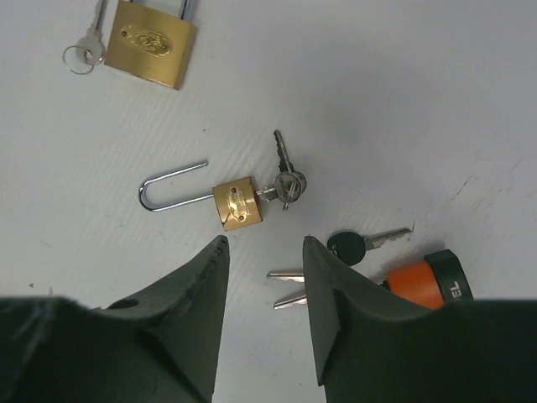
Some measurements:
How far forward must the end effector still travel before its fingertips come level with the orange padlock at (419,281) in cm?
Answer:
approximately 0.6 centimeters
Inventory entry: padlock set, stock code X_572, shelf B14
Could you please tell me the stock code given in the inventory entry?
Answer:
The stock code is X_572.
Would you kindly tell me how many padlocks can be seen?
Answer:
There are three padlocks in view.
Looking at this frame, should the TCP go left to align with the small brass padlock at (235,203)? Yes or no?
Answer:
yes
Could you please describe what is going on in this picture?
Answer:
A dark gripper reaches in from the bottom edge over a pale, slightly scuffed surface. Several padlocks and keys are spread out on it, including brass-coloured ones and an orange and black one partly hidden by the gripper. The lock in the middle has its long shackle open and keys at its other end.
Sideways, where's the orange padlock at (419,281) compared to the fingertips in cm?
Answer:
9.1 centimeters to the right
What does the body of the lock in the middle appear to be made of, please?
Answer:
Brass-coloured metal
